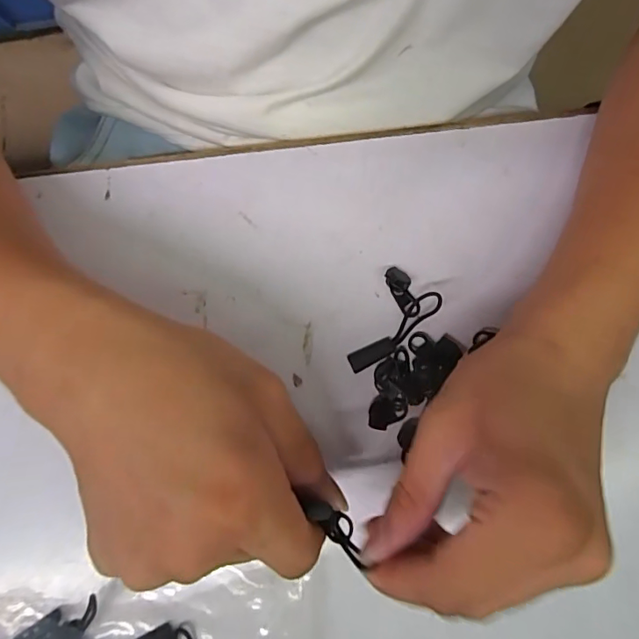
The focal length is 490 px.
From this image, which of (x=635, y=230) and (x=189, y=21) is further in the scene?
(x=189, y=21)

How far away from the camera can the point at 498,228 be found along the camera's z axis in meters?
0.256

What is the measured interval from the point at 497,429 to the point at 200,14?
0.257 m

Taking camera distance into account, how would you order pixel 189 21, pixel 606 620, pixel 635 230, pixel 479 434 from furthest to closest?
pixel 189 21
pixel 606 620
pixel 635 230
pixel 479 434

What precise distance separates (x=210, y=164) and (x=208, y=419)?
155mm

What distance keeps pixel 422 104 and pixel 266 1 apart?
11.0 centimetres

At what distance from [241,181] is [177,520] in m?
0.172

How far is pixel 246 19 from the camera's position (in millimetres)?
255

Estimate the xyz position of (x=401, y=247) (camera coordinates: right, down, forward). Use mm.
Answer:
(45, -40, 257)

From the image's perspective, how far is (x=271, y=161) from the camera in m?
0.263

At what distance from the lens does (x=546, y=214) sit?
0.253 m

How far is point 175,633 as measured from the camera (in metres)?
0.247

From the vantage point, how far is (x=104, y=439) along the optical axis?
172 millimetres

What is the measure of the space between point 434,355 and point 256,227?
116 millimetres

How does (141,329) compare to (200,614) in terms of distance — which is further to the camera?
(200,614)

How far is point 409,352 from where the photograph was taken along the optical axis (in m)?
0.250

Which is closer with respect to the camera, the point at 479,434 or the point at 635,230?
the point at 479,434

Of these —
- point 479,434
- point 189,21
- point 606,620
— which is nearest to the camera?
point 479,434

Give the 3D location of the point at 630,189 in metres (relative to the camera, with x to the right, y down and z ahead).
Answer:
(0.138, -0.058, 0.200)

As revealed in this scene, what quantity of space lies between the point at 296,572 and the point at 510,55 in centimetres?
28.7

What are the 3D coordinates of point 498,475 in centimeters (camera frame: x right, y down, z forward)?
(5.7, 4.8, 15.4)

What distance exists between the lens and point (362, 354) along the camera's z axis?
252 mm

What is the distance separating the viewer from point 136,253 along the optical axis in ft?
0.870
